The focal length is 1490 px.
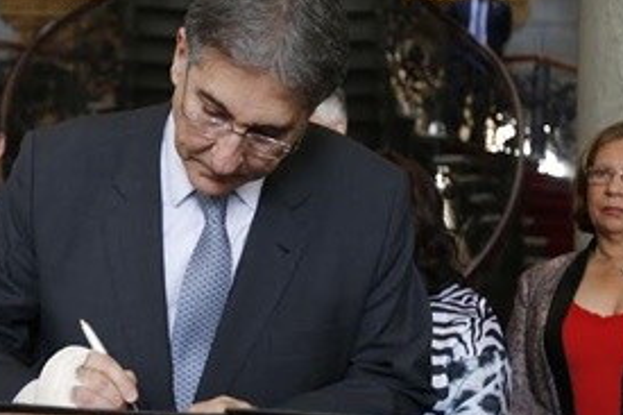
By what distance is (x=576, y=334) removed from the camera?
3.39 meters

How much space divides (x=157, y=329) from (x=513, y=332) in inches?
67.1

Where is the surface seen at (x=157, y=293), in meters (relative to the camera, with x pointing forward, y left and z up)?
(2.03, 0.21, -0.12)

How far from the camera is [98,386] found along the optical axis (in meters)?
1.76

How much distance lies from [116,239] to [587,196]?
1745 mm

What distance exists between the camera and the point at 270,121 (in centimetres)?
190

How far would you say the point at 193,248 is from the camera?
210 centimetres

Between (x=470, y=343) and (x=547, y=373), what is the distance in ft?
2.39

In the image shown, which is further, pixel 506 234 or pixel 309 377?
pixel 506 234

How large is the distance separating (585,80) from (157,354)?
12.0 feet

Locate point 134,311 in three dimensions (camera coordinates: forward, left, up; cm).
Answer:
(203, 24, -14)

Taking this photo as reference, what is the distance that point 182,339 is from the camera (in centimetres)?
206

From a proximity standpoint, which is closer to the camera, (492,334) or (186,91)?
(186,91)

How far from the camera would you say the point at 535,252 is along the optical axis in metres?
10.0

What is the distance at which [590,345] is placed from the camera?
3.37 m

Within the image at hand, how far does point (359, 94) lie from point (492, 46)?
3.02 metres

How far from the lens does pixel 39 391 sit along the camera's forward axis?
181 centimetres

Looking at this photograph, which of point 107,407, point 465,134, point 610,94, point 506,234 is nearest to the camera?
point 107,407

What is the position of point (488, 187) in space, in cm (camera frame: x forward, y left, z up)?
(989, -115, 13)

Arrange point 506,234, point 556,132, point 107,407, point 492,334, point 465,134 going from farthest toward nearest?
point 556,132 > point 465,134 > point 506,234 > point 492,334 > point 107,407

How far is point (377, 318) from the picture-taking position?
7.08 feet

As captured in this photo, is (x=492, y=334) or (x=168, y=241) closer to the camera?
(x=168, y=241)

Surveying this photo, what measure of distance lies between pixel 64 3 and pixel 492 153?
23.0 feet
